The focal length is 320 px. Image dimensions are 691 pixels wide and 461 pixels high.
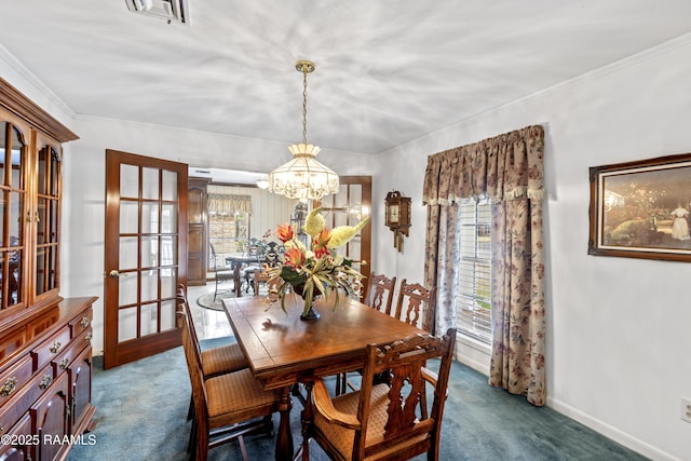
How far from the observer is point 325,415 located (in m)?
1.36

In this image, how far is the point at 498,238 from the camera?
113 inches

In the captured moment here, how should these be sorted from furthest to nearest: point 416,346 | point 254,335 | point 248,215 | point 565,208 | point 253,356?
point 248,215
point 565,208
point 254,335
point 253,356
point 416,346

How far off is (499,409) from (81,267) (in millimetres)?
4079

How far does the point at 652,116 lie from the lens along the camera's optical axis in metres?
1.98

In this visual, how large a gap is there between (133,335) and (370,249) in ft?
9.75

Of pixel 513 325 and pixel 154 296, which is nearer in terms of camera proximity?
pixel 513 325

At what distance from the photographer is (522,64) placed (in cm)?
216

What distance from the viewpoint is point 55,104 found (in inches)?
111

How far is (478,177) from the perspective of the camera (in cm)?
299

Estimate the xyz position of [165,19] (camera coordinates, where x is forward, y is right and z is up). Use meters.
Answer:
(1.67, -0.94, 1.11)

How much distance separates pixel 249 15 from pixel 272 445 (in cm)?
257

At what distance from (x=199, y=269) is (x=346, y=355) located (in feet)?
21.9

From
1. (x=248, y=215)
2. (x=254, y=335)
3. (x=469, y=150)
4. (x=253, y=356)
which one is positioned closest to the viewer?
(x=253, y=356)

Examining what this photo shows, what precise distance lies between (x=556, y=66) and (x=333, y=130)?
6.96ft

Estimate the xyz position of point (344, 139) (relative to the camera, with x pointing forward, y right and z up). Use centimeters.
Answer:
(399, -1, 114)

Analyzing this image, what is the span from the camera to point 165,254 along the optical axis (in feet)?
11.7

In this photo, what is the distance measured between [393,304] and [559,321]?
6.98ft

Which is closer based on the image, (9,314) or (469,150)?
(9,314)

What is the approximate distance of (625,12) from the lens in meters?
1.62

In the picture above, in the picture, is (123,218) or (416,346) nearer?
(416,346)

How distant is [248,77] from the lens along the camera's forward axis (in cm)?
237

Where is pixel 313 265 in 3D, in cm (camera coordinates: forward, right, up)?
(208, -21, -23)
